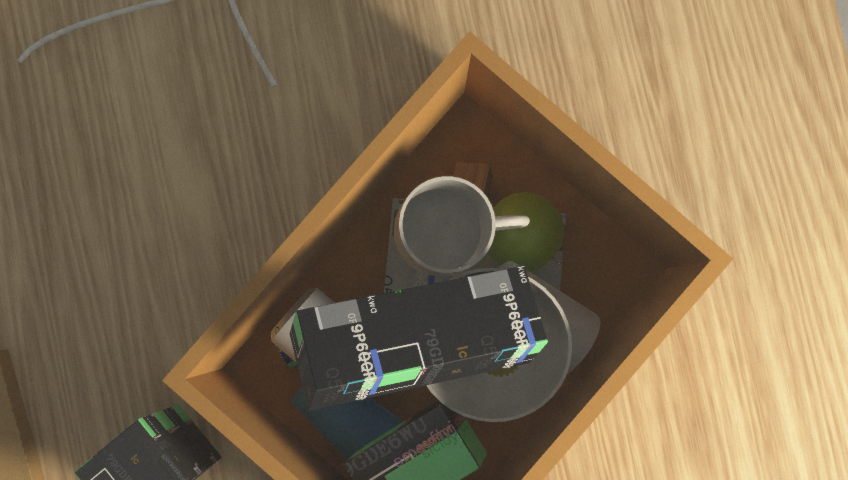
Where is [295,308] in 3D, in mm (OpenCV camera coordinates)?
(-120, 64, 1315)

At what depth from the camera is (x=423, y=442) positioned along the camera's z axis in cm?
126.0

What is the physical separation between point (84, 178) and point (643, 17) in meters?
0.593

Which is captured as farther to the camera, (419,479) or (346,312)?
(419,479)

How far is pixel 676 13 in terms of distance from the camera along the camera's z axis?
1441 mm

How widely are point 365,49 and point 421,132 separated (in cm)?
13.0

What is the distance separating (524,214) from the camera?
132.8 cm

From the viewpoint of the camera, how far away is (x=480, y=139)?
4.698 feet

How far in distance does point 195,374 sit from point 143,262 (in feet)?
0.722

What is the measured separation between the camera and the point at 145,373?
142.3 centimetres

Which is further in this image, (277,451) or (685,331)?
(685,331)

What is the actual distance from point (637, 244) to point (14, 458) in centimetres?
65.2

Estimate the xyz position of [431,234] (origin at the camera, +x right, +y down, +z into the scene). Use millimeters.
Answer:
(7, -5, 1341)

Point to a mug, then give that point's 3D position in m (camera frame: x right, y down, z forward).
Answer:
[448, 226], at (0.023, -0.013, 1.342)

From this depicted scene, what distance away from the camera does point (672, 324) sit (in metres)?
1.206

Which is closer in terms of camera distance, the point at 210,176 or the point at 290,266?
the point at 290,266

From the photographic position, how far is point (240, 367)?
4.660 feet

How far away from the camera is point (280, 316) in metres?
1.423
